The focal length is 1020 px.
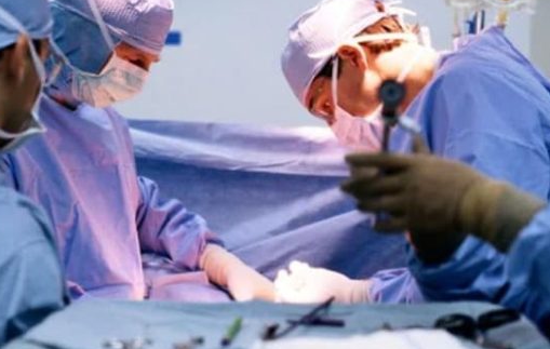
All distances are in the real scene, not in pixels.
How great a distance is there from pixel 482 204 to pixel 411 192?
0.09 metres

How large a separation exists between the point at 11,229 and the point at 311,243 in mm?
1444

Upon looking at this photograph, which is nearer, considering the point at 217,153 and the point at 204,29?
the point at 217,153

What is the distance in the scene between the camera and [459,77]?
1.89 metres

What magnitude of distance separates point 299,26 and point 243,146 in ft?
1.82

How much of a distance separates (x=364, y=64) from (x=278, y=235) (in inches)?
26.2

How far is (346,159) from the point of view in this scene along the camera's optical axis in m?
1.22

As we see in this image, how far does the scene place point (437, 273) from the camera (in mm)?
1525

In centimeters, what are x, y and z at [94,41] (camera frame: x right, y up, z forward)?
(-45, 33, 251)

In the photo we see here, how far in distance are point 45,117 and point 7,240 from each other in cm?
117

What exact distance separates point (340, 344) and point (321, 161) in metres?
1.78

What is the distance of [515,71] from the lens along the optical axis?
6.45 feet

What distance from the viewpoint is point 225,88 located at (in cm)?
343

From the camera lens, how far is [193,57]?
3.44 meters

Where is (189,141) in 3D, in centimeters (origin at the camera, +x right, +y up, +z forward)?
(-25, 10, 293)

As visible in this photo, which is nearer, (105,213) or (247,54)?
(105,213)

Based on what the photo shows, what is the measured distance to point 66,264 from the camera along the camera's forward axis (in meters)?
2.48

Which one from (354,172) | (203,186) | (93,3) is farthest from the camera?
(203,186)

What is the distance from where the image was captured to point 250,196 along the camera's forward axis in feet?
9.60

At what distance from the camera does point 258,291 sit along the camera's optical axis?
8.62 ft

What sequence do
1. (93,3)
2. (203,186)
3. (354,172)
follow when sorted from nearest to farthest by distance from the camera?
(354,172)
(93,3)
(203,186)

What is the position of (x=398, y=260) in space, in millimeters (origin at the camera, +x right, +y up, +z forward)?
(336, -236, 2789)

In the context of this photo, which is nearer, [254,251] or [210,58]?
[254,251]
